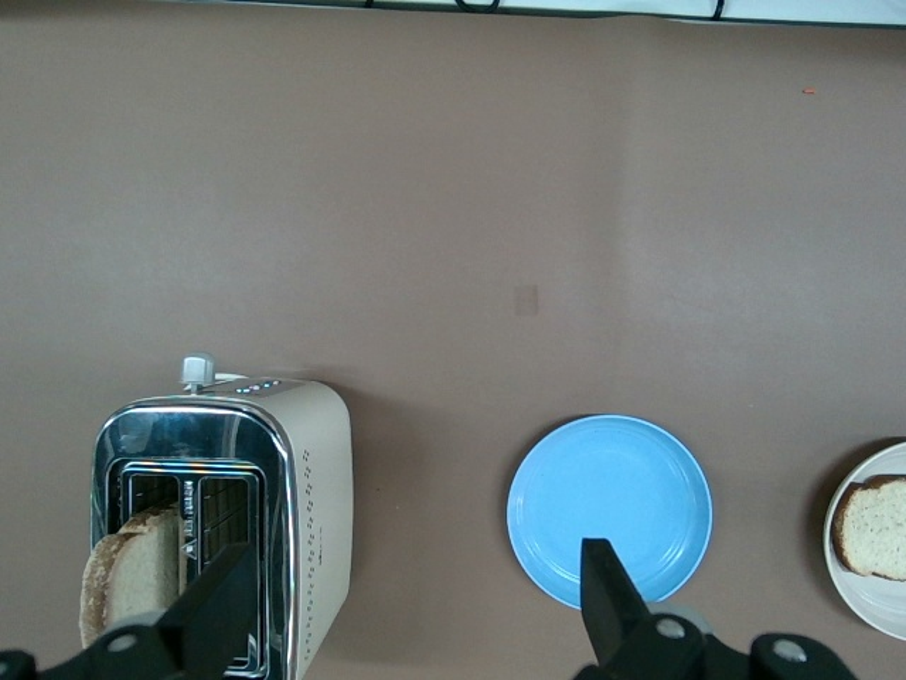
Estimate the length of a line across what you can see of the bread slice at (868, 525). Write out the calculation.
Real size ≈ 9.1 cm
Edge pixels: (868, 479), (868, 574)
Size in the image = 574 - 479 = 95 px
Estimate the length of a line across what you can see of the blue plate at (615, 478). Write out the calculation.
Real size ≈ 20.0 cm
Edge pixels: (507, 517), (711, 502)
Size in the image = sqrt((711 - 507)^2 + (517 - 502)^2) = 205 px
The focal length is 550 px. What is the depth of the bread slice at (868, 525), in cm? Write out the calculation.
Distance = focal length * real size / size in the image = 550 * 9.1 / 95 = 52.7 cm
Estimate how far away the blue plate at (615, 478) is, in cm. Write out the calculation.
Distance = focal length * real size / size in the image = 550 * 20.0 / 205 = 53.7 cm
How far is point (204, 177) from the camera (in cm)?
56.6
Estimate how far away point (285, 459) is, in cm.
38.9
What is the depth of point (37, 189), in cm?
57.6
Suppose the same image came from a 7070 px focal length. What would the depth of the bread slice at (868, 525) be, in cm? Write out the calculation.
Distance = focal length * real size / size in the image = 7070 * 9.1 / 95 = 677.2 cm
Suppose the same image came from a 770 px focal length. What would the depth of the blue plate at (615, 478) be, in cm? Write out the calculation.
Distance = focal length * real size / size in the image = 770 * 20.0 / 205 = 75.1 cm
